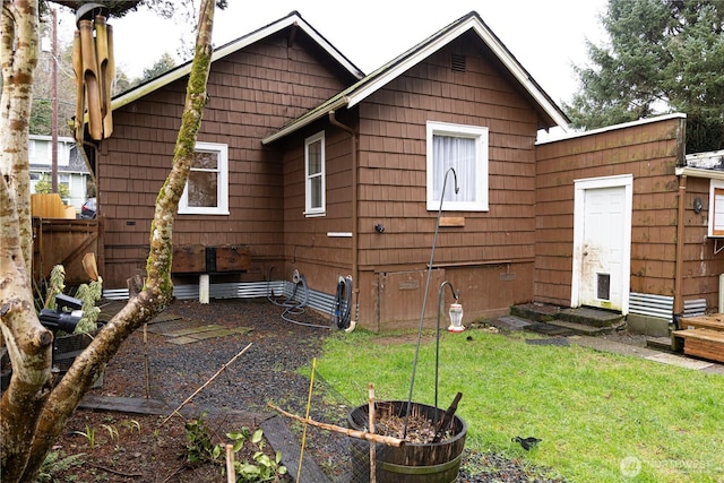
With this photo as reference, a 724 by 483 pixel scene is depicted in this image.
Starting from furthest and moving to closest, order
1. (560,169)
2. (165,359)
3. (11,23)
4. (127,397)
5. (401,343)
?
(560,169)
(401,343)
(165,359)
(127,397)
(11,23)

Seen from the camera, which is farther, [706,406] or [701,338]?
[701,338]

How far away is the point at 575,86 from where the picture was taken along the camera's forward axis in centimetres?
2038

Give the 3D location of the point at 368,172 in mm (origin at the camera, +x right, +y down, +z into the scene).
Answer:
(89, -984, 6836)

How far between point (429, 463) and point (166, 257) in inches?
62.6

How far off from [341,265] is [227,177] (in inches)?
131

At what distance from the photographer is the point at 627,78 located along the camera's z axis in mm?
17859

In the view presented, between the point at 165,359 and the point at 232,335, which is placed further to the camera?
the point at 232,335

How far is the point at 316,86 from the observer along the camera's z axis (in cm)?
1000

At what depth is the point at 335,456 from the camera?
286 cm

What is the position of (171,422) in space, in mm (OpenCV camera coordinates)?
(-1252, 1189, 3150)

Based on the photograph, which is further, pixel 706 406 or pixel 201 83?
pixel 706 406

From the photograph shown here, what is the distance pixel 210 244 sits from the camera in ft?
29.6

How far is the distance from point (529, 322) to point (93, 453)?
6283mm

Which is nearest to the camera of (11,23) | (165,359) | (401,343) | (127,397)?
(11,23)

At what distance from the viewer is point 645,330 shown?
6.60m

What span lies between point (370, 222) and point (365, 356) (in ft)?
6.86

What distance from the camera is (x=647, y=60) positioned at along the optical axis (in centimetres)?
1689

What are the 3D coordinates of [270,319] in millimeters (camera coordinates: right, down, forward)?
(-1446, 1239, 7613)

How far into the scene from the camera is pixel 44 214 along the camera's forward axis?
8789 millimetres

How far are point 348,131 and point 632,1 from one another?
16.1m

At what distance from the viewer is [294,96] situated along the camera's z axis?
9.73 m

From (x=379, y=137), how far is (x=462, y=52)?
2.10 metres
